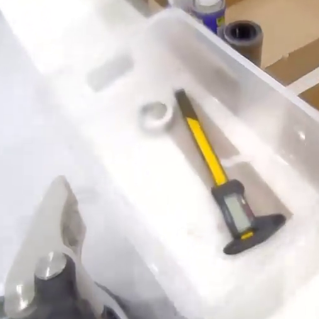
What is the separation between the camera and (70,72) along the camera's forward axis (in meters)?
0.361

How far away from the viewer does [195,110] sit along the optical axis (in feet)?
1.351

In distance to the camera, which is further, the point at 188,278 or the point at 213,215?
the point at 213,215

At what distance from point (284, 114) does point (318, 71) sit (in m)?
0.170

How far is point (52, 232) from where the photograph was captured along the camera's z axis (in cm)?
10.1

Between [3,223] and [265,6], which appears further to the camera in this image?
[3,223]

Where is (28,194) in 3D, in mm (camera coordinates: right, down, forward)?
(-508, 142, 1314)

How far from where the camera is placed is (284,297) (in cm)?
27.5

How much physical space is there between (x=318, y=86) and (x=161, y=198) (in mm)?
222

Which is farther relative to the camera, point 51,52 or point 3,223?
point 3,223

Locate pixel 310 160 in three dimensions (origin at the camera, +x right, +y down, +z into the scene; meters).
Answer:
(0.158, 0.002, 0.299)

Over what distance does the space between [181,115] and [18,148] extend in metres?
1.217

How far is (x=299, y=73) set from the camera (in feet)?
1.296

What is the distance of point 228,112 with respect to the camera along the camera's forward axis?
1.310 feet

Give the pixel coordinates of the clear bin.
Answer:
(272, 87)

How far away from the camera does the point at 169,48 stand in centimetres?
41.3

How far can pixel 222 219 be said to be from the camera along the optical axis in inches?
12.83

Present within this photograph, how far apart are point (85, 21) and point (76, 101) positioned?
0.247m
